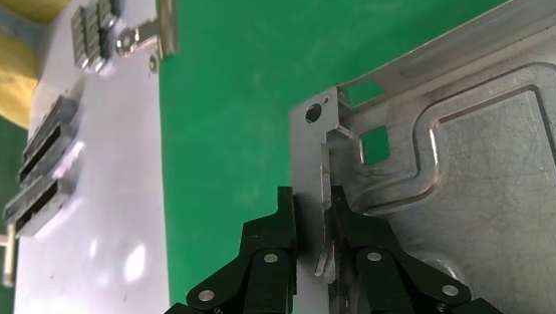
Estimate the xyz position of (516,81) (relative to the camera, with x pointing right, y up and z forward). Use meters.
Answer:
(0.084, 0.026, 0.154)

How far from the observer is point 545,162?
14.2cm

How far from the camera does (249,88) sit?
269 millimetres

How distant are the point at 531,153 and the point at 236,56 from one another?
0.19m

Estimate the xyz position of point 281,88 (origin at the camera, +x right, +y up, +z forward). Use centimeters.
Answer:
(0.2, 3.8, 25.2)

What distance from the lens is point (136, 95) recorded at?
0.53m

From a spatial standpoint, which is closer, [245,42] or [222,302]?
[222,302]

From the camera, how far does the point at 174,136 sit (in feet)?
0.98

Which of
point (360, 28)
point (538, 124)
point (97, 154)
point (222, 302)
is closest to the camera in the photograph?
point (222, 302)

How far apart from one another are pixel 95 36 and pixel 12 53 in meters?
0.21

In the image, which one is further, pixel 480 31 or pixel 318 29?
pixel 318 29

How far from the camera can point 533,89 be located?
0.494 ft

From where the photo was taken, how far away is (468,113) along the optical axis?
16.2 centimetres

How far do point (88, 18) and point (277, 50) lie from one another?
47.8 centimetres

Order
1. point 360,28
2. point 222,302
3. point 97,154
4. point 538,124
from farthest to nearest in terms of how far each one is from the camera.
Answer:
point 97,154, point 360,28, point 538,124, point 222,302

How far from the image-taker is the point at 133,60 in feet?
1.81

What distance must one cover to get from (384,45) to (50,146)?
0.54m

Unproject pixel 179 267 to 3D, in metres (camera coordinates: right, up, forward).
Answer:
(-0.060, -0.067, 0.261)

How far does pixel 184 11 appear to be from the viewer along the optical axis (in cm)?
33.6

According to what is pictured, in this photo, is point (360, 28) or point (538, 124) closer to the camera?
point (538, 124)

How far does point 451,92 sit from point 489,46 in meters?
0.02

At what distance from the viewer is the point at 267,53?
0.27 meters

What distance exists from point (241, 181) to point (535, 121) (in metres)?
0.15
